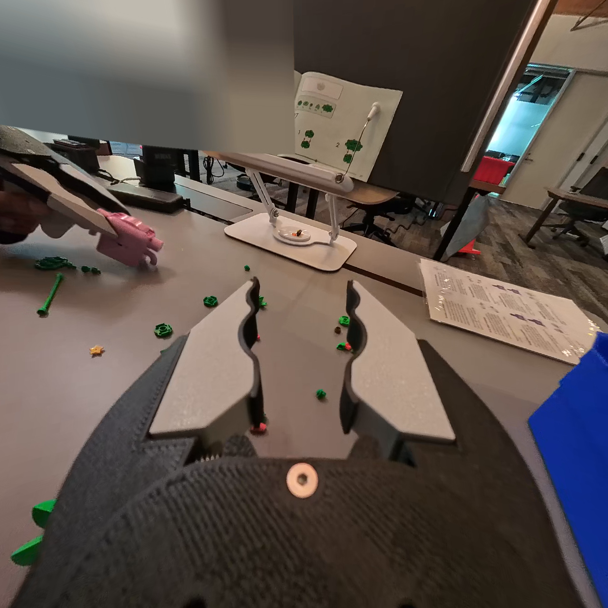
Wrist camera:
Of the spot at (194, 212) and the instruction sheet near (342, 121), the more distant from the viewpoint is the spot at (194, 212).
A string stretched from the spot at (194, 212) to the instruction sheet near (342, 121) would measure 0.354 m.
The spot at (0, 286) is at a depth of 0.266 m.
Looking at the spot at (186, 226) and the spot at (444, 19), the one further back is the spot at (186, 226).
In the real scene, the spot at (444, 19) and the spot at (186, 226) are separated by 0.436 m, point to point.
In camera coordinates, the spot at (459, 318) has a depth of 0.363 m.
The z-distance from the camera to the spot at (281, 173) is 0.349 m.
